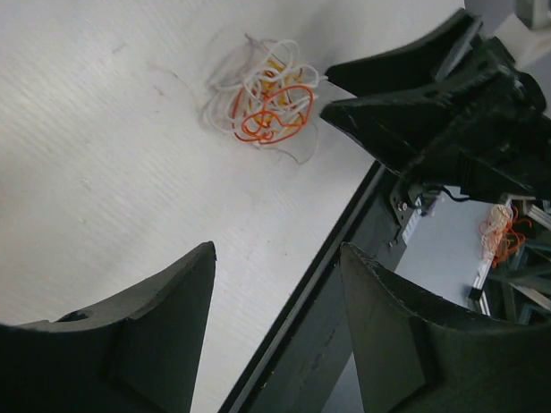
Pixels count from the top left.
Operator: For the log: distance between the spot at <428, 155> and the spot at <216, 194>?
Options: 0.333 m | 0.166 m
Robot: 0.166 m
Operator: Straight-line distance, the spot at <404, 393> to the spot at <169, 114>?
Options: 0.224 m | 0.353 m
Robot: 0.224 m
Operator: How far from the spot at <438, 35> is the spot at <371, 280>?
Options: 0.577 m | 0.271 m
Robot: 0.271 m
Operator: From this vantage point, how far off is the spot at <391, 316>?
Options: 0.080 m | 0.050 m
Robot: 0.080 m
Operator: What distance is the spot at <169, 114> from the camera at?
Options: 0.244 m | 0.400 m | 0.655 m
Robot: 0.244 m
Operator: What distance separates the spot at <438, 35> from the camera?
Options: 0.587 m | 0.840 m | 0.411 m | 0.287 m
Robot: 0.287 m
